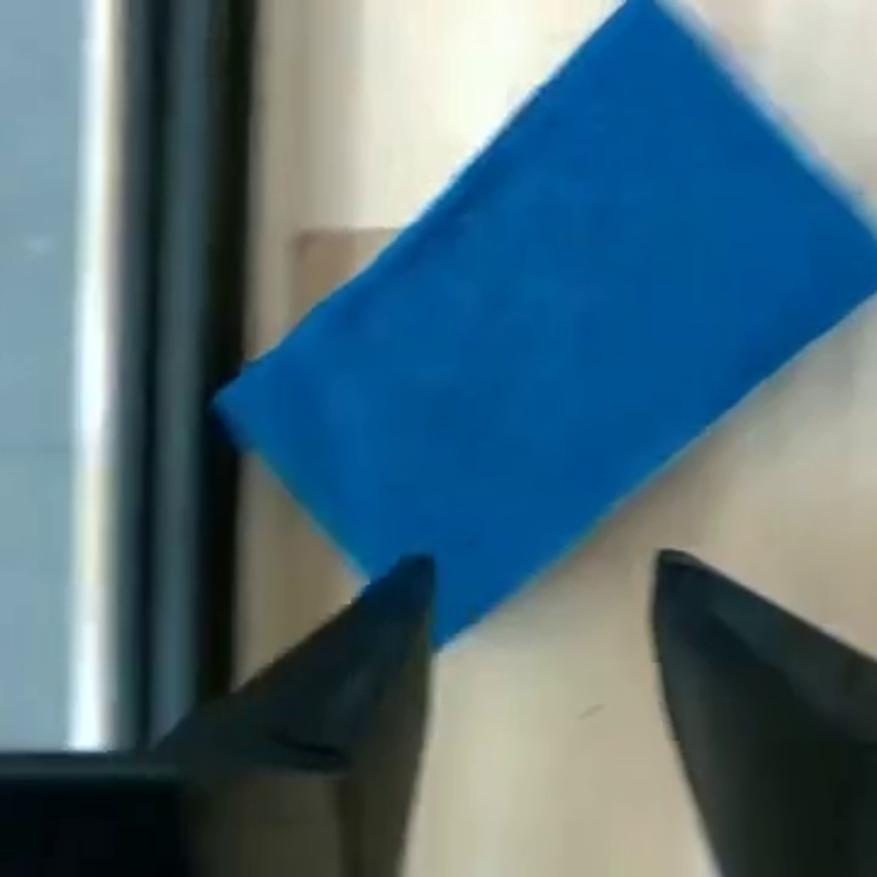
Q: How far to go forward till I'm level with the sponge at (563,313)?
[A] 2.4 centimetres
[B] 1.3 centimetres
A: [A] 2.4 centimetres
Q: Quick one: lateral offset from the jaws to the sponge at (563,313)?
A: right by 0.3 centimetres
Q: Using the camera on my hand, how far up or down is the sponge at (563,313) from where I point?
[A] down by 3.3 centimetres
[B] up by 3.3 centimetres
A: [B] up by 3.3 centimetres
